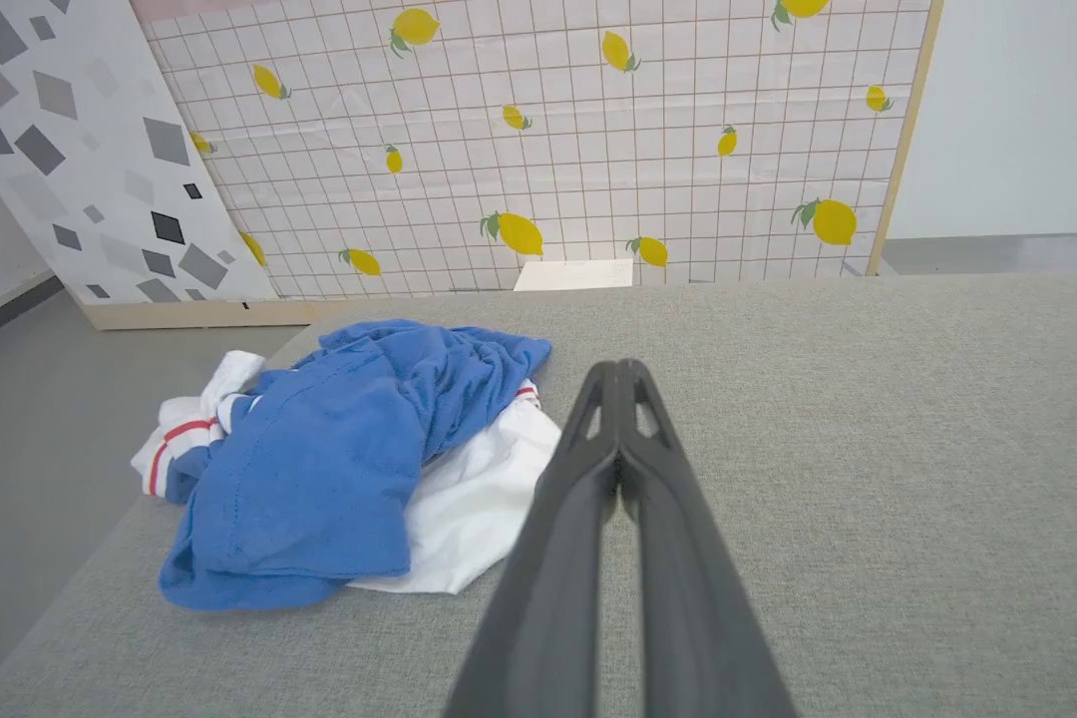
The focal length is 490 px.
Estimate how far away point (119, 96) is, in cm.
81.1
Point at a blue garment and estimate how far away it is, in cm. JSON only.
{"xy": [293, 527], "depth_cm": 20.7}
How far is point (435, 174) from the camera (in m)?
0.879
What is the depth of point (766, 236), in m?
0.912
